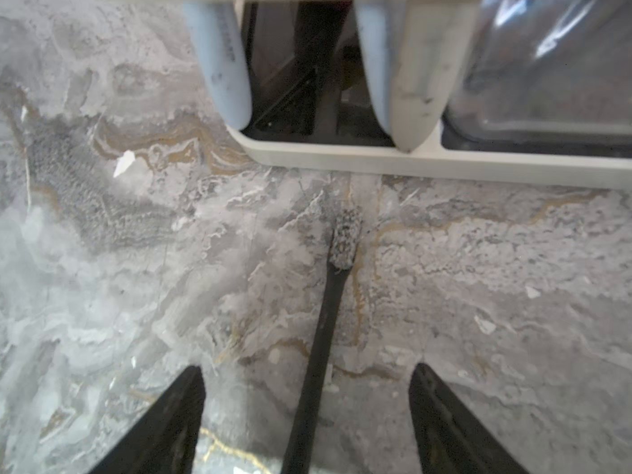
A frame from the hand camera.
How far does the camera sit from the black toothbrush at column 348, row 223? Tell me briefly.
Somewhere near 4.7 inches.
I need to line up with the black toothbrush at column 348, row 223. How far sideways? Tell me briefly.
Roughly 0.6 inches right.
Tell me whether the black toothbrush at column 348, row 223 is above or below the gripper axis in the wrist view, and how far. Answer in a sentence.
Offset is 1.2 inches up.
